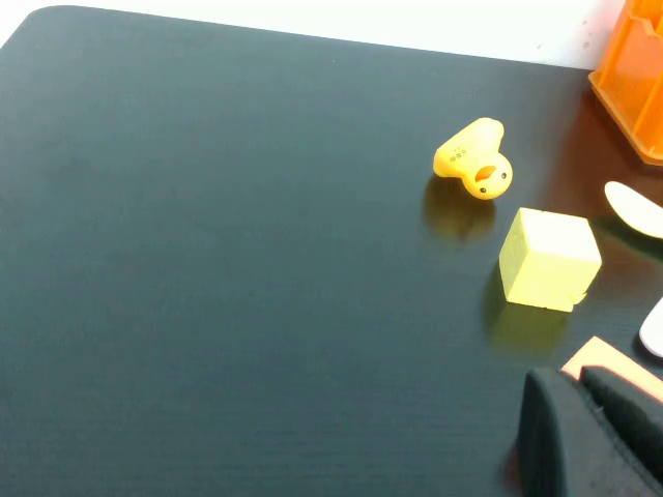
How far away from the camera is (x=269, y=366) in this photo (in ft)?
0.915

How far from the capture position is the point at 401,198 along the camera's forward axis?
397mm

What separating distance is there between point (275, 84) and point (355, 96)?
0.212 feet

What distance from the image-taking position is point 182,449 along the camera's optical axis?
0.242 metres

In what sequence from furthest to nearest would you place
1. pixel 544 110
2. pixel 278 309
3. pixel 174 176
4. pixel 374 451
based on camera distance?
pixel 544 110 → pixel 174 176 → pixel 278 309 → pixel 374 451

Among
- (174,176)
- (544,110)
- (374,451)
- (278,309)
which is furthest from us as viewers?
(544,110)

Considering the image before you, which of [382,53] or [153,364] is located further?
[382,53]

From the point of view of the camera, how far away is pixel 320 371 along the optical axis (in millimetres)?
281

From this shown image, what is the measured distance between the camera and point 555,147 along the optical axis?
0.480m

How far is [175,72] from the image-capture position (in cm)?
48.3

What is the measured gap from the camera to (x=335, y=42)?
576 mm

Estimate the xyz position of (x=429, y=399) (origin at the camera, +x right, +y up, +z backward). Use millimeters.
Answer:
(45, -63, -278)

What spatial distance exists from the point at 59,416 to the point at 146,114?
0.802 ft

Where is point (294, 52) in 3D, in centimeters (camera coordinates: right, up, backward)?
(-2.9, 17.9, -54.6)

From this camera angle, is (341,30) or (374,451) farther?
(341,30)

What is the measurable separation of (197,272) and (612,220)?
273mm

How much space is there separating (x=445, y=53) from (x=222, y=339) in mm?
417

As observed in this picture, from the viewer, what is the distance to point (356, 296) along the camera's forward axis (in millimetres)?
322

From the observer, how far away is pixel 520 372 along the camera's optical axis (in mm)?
299

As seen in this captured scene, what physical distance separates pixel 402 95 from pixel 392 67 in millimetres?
54

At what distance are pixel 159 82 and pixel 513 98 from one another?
0.292 meters

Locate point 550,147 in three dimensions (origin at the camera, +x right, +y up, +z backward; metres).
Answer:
(0.169, 0.084, -0.479)

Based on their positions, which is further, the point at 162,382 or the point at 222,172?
the point at 222,172
